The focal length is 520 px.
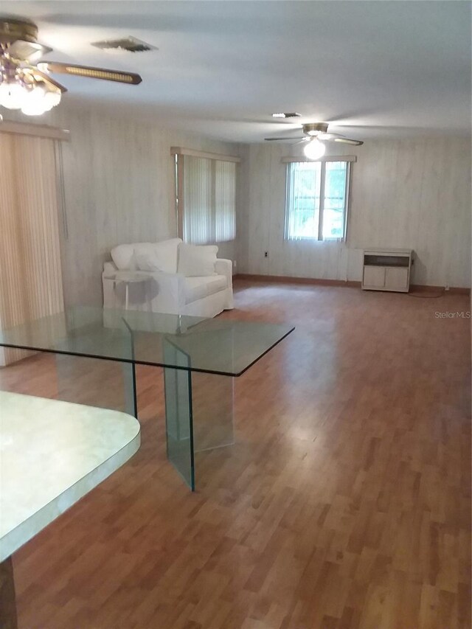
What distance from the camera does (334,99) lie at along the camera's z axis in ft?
14.2

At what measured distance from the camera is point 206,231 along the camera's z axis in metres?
7.79

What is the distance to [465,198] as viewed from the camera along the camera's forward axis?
7547 millimetres

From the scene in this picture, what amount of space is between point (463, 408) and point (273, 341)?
68.0 inches

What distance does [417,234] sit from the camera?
7.90 meters

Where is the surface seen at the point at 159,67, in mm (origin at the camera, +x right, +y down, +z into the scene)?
(-476, -1541, 3240)

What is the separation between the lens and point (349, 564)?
2.12m

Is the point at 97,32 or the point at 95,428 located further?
the point at 97,32

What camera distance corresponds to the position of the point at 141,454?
302 centimetres

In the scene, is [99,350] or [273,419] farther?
[273,419]

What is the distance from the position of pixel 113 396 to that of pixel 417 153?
19.8 ft

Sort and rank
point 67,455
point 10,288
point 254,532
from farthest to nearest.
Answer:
point 10,288 > point 254,532 > point 67,455

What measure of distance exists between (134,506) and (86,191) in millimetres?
3645

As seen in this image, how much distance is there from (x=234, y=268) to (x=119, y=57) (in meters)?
6.09

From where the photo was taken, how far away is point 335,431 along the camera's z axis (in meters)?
3.29

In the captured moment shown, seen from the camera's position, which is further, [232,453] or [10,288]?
[10,288]

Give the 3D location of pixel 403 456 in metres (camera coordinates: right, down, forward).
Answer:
(0.96, 0.82, 2.98)

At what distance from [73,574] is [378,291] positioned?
6585 mm

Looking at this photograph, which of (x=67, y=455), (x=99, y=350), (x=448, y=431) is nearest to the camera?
(x=67, y=455)

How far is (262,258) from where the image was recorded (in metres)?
8.91

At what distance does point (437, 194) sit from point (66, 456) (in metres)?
7.62

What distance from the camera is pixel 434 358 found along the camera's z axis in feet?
15.6

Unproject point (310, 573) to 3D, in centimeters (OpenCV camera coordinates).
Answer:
(30, 104, 208)
